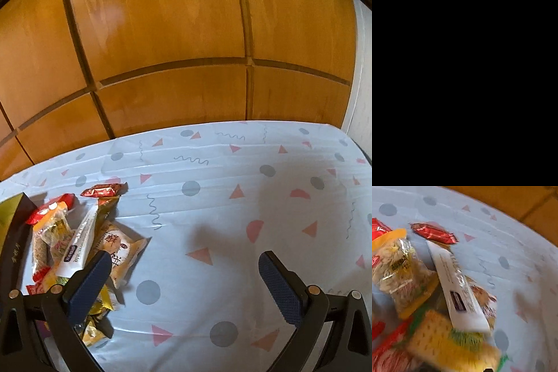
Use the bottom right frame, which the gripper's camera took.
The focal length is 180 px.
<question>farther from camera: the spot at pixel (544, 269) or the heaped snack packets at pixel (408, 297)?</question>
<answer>The spot at pixel (544, 269) sits farther back.</answer>
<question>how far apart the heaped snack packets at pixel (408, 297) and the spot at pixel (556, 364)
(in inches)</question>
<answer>About 12.4 inches.</answer>
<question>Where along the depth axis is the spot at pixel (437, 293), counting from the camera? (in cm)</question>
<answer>Maybe 20.7 centimeters.</answer>
